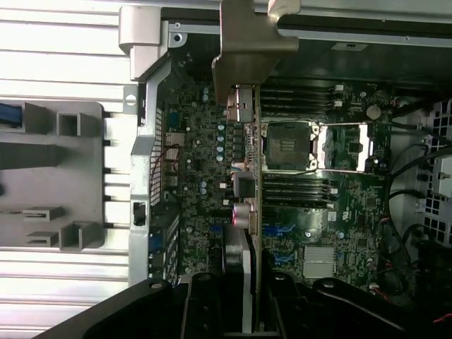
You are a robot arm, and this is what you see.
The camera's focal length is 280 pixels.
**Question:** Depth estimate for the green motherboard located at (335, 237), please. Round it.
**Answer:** About 0.38 metres

